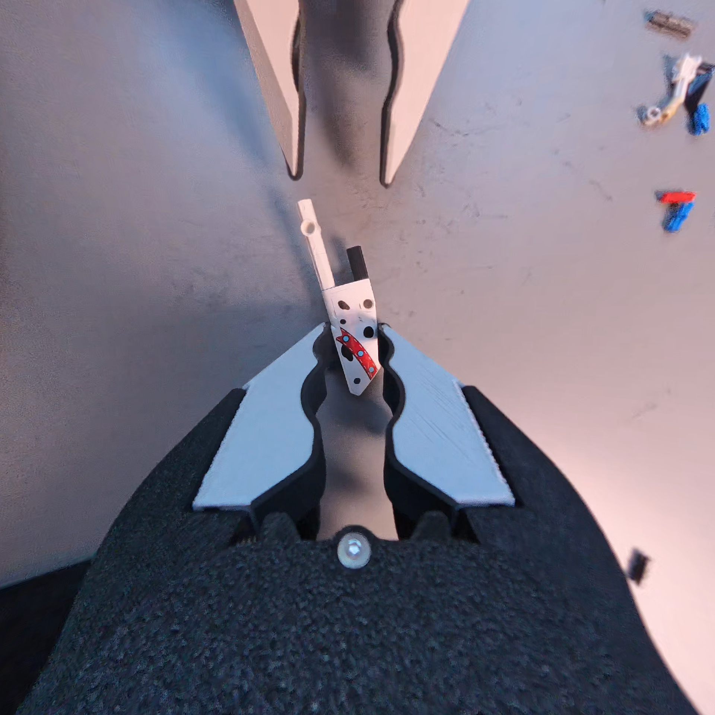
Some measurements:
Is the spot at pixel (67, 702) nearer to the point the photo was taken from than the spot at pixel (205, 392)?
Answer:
yes
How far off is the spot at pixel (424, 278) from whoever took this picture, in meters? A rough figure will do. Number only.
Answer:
0.16
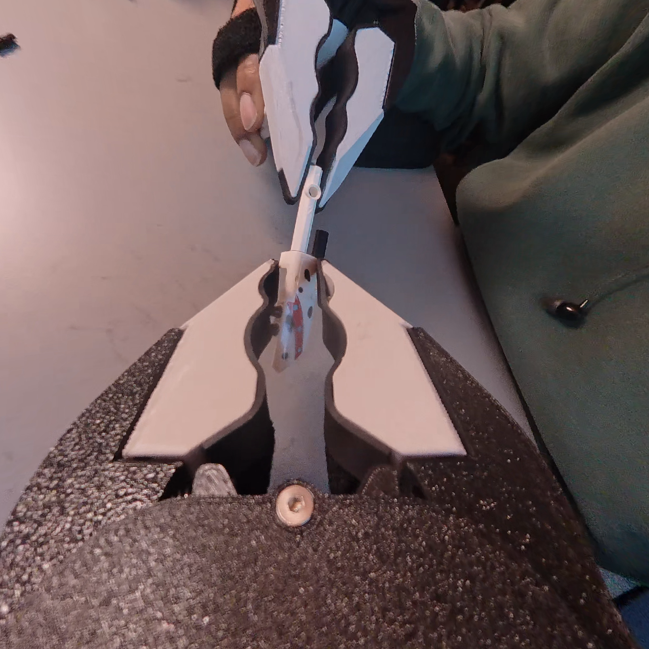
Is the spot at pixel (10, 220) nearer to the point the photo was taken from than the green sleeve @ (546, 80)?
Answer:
yes
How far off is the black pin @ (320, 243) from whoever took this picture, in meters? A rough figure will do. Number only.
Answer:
0.17
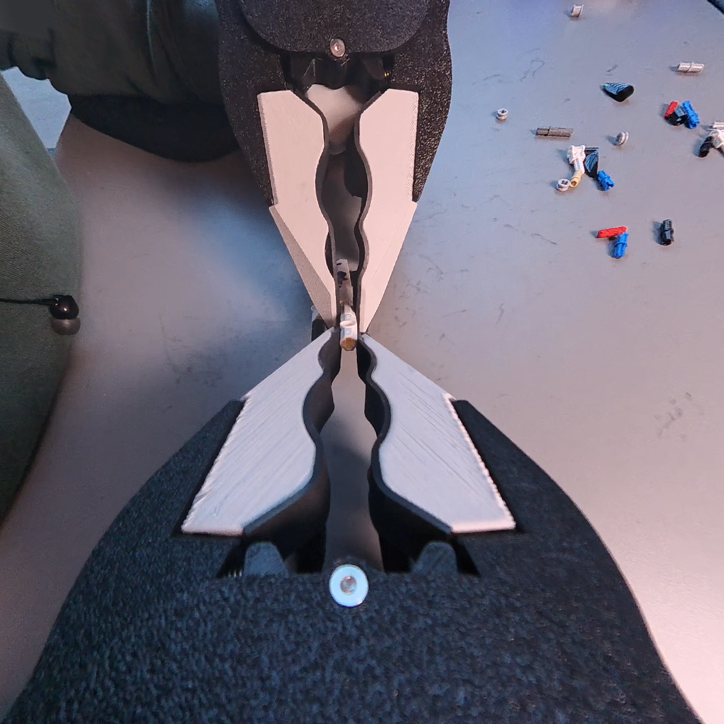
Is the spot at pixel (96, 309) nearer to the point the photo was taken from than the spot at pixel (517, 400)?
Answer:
no
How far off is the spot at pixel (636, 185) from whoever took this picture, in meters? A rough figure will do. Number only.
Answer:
0.23
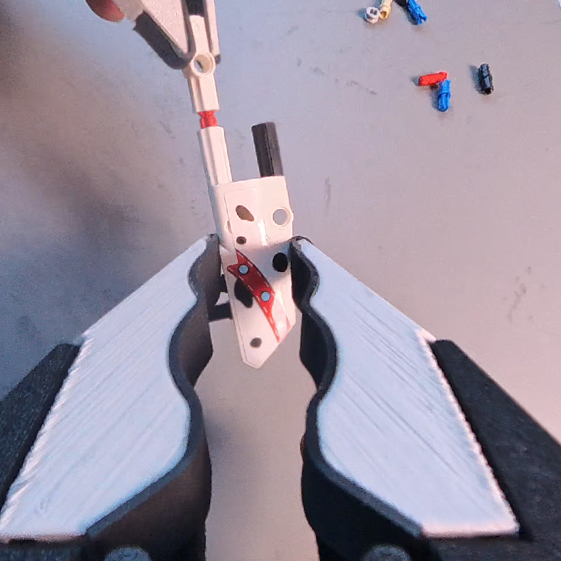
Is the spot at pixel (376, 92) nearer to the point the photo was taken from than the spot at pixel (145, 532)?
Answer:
no
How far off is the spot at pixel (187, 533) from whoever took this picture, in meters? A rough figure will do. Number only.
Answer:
0.08
